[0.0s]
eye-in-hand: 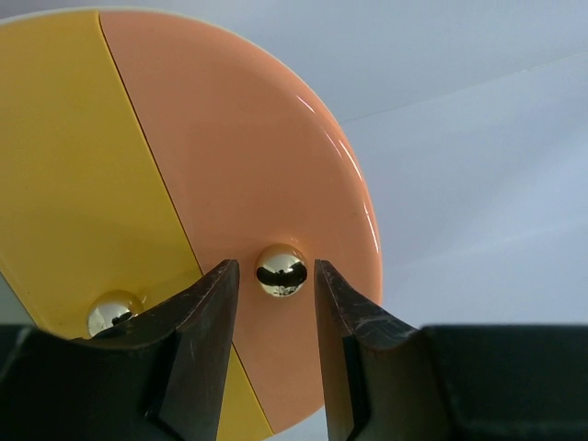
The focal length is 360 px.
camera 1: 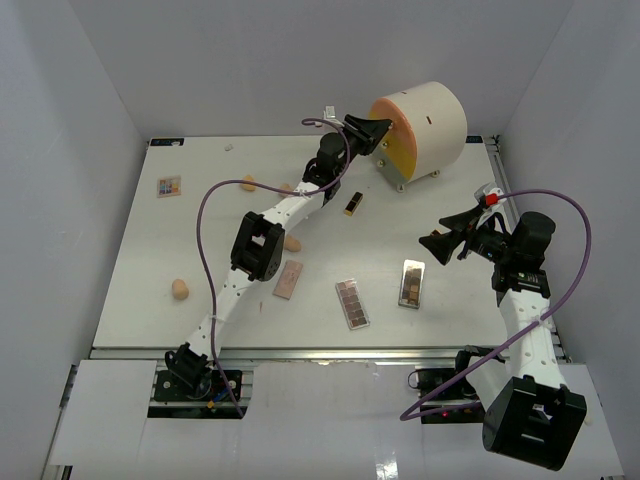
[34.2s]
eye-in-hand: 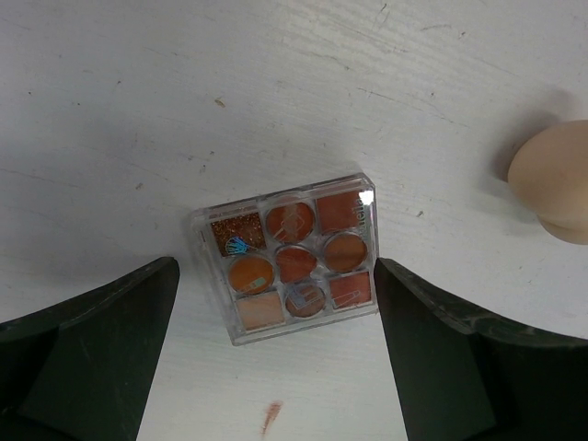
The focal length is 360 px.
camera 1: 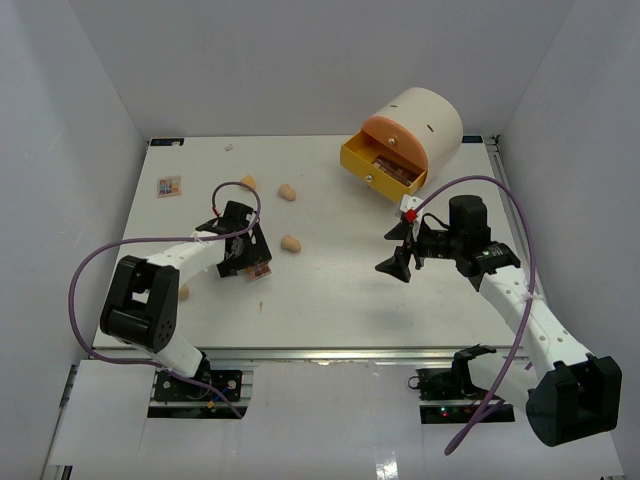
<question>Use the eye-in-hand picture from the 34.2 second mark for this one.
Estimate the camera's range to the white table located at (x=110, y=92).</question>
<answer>117 millimeters</answer>
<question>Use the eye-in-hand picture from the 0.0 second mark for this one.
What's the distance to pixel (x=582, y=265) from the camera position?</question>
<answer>537 millimeters</answer>
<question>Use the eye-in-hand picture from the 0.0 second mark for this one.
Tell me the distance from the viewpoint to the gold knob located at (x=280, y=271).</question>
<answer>147 millimeters</answer>
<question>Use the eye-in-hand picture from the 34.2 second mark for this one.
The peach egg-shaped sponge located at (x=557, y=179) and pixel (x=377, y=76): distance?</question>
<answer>73 millimeters</answer>
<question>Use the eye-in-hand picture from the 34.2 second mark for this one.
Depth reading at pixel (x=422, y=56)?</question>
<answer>128 millimeters</answer>
